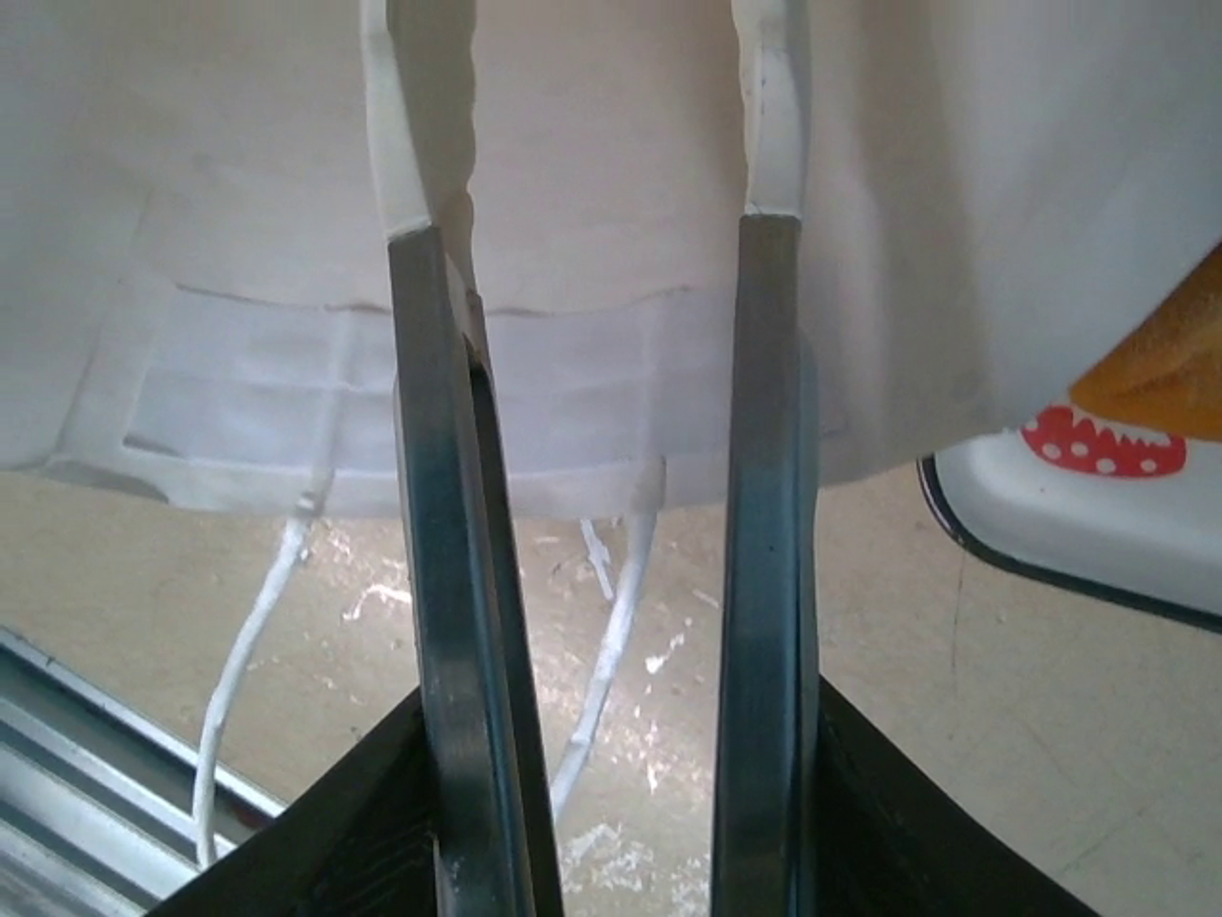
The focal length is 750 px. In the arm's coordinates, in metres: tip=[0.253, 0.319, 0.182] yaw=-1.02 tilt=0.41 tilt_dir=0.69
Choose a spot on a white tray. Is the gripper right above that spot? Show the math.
White tray: pixel (1079, 507)
Where the gripper would land: (652, 512)
Gap right in the picture ≈ 0.146 m
Gap up in the picture ≈ 0.001 m
Picture right, in the arm's axes = (cos(yaw), sin(yaw)) = (cos(-1.02), sin(-1.02)) = (0.523, -0.852)
Picture up, in the arm's axes = (-sin(yaw), cos(yaw)) = (0.852, 0.523)
Move = gap right · picture right + gap up · picture up = 0.146 · (0.523, -0.852) + 0.001 · (0.852, 0.523) = (0.077, -0.124) m
Goal = tip + move = (0.253, 0.319) + (0.077, -0.124) = (0.330, 0.195) m
Length of the move = √(0.077² + (-0.124)²) = 0.146 m
Lined up (within 0.02 m)? 0.146 ≥ 0.02, so no
